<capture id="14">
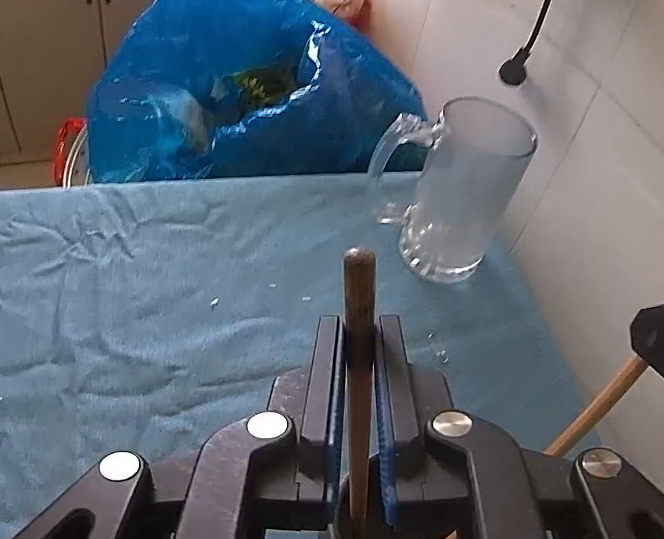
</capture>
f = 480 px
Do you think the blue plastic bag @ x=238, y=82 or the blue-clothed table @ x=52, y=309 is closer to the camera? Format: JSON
{"answer": "blue-clothed table"}

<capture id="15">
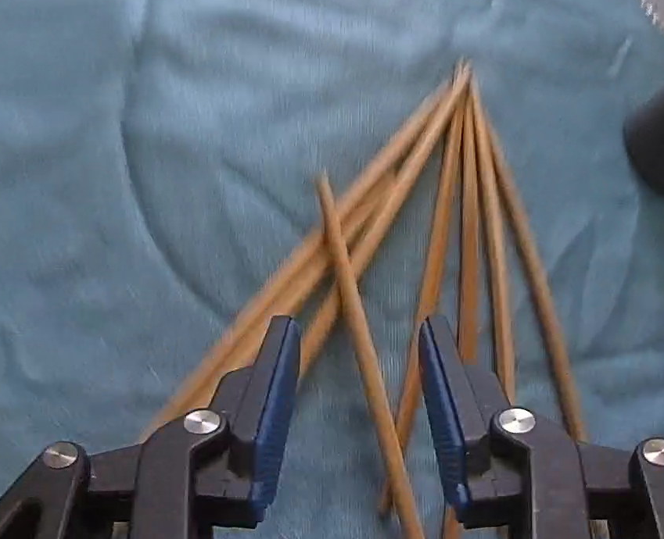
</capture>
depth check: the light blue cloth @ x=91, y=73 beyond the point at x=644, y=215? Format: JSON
{"answer": false}

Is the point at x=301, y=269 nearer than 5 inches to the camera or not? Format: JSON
{"answer": false}

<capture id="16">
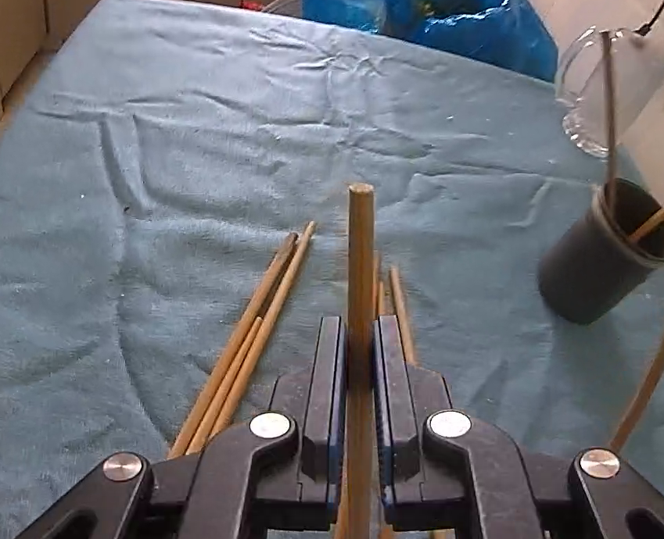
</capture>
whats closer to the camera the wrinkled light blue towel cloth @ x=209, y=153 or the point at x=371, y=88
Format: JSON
{"answer": "wrinkled light blue towel cloth @ x=209, y=153"}

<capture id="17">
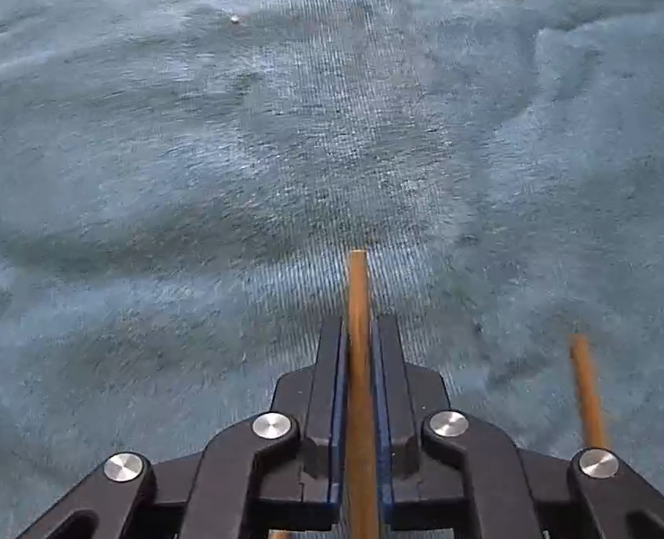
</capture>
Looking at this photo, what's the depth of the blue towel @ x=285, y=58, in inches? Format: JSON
{"answer_in": 6}

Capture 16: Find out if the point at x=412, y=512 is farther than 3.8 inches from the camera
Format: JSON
{"answer": false}

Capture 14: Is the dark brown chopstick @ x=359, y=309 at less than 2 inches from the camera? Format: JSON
{"answer": false}

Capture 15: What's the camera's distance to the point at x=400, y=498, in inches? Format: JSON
{"answer_in": 7}

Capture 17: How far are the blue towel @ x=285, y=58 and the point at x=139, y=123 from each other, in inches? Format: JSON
{"answer_in": 2}

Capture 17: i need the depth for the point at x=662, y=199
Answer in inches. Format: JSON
{"answer_in": 6}

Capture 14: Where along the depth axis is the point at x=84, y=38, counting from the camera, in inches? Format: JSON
{"answer_in": 44}

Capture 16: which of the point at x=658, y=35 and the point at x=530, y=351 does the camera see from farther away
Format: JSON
{"answer": "point at x=658, y=35"}

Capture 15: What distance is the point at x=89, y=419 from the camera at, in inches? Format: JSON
{"answer_in": 6}

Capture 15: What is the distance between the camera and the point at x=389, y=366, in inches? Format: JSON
{"answer_in": 8}

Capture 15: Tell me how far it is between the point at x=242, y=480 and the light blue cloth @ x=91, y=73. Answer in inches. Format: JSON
{"answer_in": 8}

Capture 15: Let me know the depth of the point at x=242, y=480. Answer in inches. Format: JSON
{"answer_in": 3}

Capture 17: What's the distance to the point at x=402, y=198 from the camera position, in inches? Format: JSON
{"answer_in": 6}

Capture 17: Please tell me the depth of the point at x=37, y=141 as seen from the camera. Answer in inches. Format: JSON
{"answer_in": 6}

